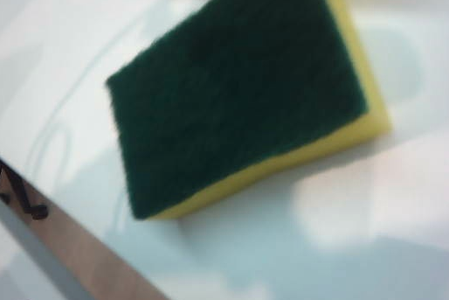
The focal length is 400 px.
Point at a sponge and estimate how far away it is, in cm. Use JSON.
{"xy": [259, 87], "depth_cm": 13.2}
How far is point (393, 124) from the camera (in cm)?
13.0
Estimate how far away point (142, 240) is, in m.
0.208
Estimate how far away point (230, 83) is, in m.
0.140
